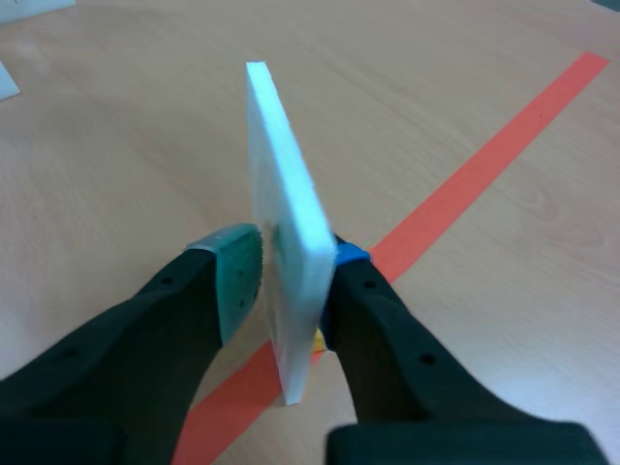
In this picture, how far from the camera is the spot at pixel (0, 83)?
24.2 centimeters.
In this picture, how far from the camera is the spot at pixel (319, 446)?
14.2 centimeters.
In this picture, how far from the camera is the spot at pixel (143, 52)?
28.0 centimeters.
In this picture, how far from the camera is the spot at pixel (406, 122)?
25.1 centimeters.
